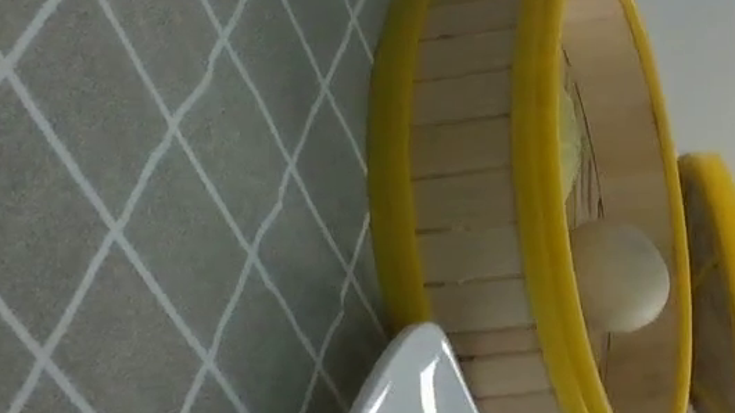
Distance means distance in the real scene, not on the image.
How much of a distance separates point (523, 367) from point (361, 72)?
120mm

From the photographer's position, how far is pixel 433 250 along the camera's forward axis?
42.4 centimetres

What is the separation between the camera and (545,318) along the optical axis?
0.413 m

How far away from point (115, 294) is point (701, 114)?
66.4cm

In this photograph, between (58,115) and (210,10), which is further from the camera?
(210,10)

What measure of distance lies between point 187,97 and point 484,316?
0.136m

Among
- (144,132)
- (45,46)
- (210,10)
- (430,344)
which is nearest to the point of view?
(45,46)

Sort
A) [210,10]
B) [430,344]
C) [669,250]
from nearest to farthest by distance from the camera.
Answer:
[210,10] → [430,344] → [669,250]

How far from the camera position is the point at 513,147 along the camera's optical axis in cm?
41.5

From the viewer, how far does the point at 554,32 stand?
0.432 meters

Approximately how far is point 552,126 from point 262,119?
10.0 centimetres

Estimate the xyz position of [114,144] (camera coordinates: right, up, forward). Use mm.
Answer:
(-61, 15, 306)

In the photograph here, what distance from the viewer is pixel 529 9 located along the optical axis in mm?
441

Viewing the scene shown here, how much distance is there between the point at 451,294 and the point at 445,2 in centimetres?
11.4

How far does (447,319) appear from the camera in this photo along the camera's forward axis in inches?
16.76

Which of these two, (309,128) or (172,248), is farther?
(309,128)

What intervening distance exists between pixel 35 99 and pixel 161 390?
0.256ft

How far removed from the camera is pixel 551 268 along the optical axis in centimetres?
40.8

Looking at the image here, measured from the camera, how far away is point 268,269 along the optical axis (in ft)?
1.213

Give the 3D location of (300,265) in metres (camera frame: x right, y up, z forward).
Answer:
(-0.021, -0.018, 0.389)

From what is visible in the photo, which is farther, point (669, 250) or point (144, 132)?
point (669, 250)

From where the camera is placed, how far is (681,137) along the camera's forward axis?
35.44 inches

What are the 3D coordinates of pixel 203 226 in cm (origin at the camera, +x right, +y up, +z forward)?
(-4.4, -0.5, 33.9)
